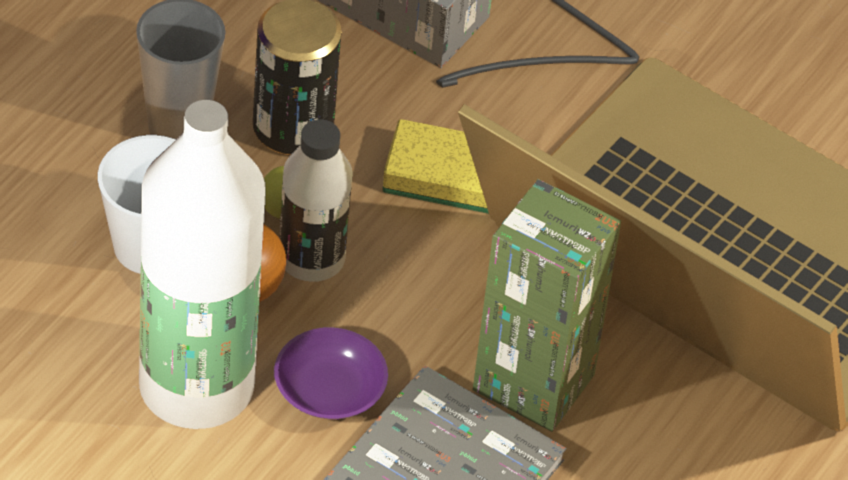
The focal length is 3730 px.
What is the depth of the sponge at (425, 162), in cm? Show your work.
Physical size ~ 7.1 cm
Edge pixels: (388, 155), (475, 172)
Size in the image = sqrt((475 - 388)**2 + (172 - 155)**2) = 89 px
Depth = focal length * physical size / size in the image = 3730 * 7.1 / 89 = 297.6 cm
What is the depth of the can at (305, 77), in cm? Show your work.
Physical size ~ 6.5 cm
Edge pixels: (255, 75), (337, 79)
Size in the image = sqrt((337 - 255)**2 + (79 - 75)**2) = 82 px
Depth = focal length * physical size / size in the image = 3730 * 6.5 / 82 = 295.7 cm
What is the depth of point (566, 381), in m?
2.815
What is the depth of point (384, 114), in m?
3.041
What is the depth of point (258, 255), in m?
2.714
